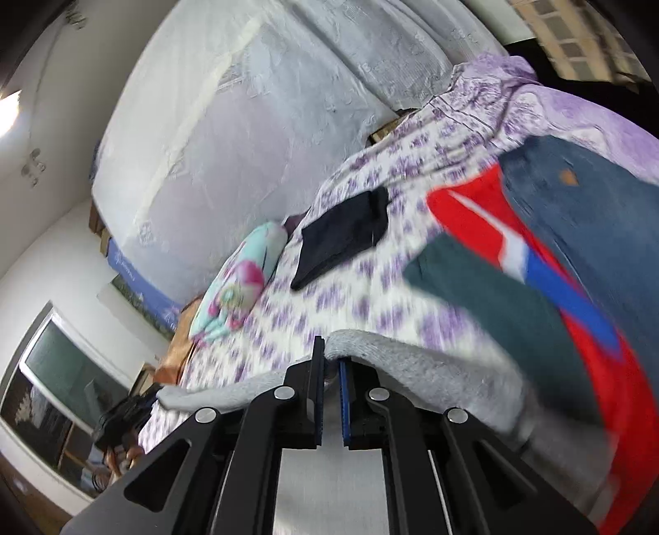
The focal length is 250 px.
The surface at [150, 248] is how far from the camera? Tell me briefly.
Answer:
Depth: 112.1 centimetres.
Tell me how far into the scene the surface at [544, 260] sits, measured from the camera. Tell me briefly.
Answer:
Somewhere near 17.6 centimetres.
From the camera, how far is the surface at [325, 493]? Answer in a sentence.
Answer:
The depth is 19.1 centimetres.
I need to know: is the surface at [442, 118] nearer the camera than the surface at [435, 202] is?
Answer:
Nope.
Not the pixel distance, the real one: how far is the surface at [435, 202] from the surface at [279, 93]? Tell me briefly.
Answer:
Looks like 61.9 centimetres.
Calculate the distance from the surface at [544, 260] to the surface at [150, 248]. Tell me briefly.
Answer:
Roughly 152.6 centimetres.
